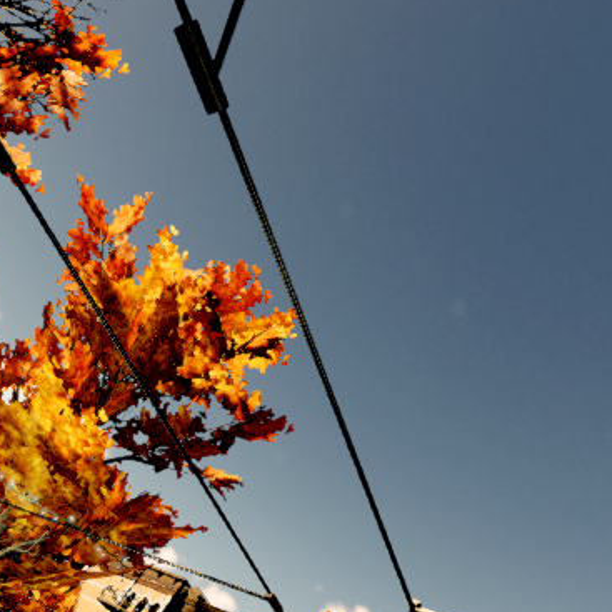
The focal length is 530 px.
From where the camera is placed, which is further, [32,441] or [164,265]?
[164,265]

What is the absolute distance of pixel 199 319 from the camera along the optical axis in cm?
829

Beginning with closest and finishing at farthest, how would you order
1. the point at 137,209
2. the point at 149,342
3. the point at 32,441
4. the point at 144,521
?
the point at 32,441 → the point at 149,342 → the point at 144,521 → the point at 137,209

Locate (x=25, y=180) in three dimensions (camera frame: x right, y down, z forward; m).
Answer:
(-4.52, -1.95, 8.85)

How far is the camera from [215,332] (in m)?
8.41

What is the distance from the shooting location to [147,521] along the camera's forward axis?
784cm

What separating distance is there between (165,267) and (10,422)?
2.81 meters

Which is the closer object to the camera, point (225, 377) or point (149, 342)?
point (149, 342)

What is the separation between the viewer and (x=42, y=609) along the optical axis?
21.8 m

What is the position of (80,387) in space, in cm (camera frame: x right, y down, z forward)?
(-302, 114, 711)

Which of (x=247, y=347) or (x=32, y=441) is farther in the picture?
(x=247, y=347)

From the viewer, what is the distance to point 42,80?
847 cm

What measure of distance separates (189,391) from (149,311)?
1560 mm

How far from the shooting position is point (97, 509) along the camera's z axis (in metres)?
6.11

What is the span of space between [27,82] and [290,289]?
567 cm

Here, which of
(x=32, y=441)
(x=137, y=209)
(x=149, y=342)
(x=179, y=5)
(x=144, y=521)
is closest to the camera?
(x=179, y=5)

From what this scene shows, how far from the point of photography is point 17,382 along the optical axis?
279 inches

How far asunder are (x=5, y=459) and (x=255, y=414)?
3656 mm

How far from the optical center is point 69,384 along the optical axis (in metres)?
8.16

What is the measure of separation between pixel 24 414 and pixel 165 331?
197cm

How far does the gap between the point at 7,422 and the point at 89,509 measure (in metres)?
1.46

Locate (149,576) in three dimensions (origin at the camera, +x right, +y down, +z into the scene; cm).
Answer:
(-874, 1520, 2853)

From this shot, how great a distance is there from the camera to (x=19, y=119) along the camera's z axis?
6373 mm
